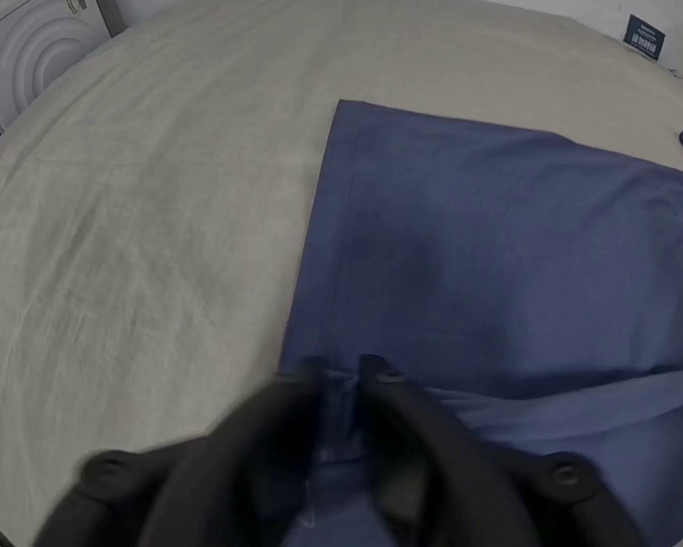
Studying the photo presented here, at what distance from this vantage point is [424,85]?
22.3 centimetres

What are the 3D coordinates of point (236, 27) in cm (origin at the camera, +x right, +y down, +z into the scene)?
(-17.8, -40.2, 35.2)

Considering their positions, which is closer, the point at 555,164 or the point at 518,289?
the point at 518,289

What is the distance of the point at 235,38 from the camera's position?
31.7 cm

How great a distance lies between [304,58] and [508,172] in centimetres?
24.3

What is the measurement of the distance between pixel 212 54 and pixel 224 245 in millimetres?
322

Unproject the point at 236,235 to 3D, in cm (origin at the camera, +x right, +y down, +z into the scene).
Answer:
(-6.0, -2.1, 16.1)

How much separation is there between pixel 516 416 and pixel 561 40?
24.42 inches

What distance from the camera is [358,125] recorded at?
190 mm

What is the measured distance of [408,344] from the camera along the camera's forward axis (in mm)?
128

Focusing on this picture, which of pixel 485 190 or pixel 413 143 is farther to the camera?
pixel 413 143

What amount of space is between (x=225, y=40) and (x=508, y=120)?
0.40 m

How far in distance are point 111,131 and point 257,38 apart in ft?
0.77

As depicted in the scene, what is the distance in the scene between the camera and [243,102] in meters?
0.22

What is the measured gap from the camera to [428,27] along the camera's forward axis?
12.05 inches

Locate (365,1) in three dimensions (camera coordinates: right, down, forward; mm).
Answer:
(48, -513, 396)

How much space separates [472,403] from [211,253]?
0.15m

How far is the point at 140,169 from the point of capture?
194 millimetres

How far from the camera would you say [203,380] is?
0.421ft

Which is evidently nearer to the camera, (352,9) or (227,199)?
(227,199)

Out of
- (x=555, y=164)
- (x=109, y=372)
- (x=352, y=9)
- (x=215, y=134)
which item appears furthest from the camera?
(x=352, y=9)

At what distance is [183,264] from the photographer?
0.509ft

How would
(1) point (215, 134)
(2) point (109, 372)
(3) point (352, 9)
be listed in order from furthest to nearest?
(3) point (352, 9)
(1) point (215, 134)
(2) point (109, 372)
